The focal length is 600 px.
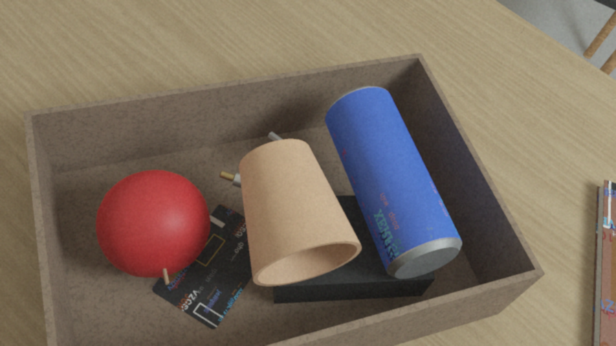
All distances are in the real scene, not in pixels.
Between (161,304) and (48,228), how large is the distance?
0.302ft

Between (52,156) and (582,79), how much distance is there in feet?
1.645

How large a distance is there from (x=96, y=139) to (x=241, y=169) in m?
0.126

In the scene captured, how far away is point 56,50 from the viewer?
0.528 m

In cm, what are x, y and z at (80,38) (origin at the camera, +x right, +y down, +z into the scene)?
(-20.6, -12.2, 54.0)

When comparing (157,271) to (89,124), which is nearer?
(157,271)

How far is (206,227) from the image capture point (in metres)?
0.399

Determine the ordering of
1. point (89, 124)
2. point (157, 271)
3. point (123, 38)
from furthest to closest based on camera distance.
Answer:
1. point (123, 38)
2. point (89, 124)
3. point (157, 271)

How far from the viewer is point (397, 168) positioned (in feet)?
1.304

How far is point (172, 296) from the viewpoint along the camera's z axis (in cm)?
41.8

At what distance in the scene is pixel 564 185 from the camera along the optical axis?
0.527m

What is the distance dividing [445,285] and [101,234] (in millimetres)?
251

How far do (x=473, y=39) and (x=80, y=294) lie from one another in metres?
0.445

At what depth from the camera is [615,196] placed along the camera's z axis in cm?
51.3

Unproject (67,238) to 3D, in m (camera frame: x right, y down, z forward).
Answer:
(-0.173, 0.047, 0.431)

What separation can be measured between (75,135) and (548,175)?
39.5cm

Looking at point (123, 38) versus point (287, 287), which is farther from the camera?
point (123, 38)

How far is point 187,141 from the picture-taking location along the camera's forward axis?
476 millimetres

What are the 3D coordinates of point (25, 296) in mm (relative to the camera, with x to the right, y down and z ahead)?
(-192, 84, 407)

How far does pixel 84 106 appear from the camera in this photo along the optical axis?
40.8 cm

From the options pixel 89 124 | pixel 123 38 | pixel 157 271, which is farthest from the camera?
pixel 123 38

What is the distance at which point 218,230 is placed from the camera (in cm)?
45.1
